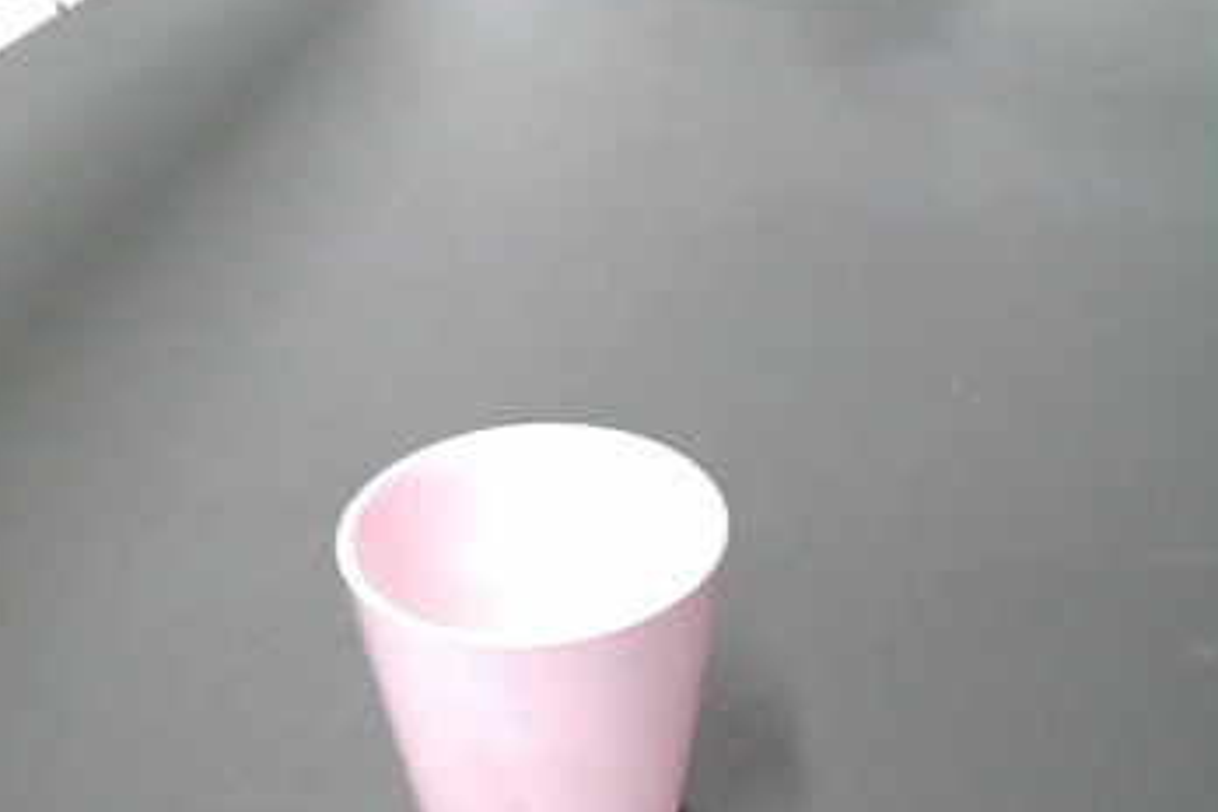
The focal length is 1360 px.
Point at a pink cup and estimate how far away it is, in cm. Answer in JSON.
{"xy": [533, 565], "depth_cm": 30.6}
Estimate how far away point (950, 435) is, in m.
0.462
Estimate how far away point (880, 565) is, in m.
0.397
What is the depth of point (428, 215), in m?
0.629
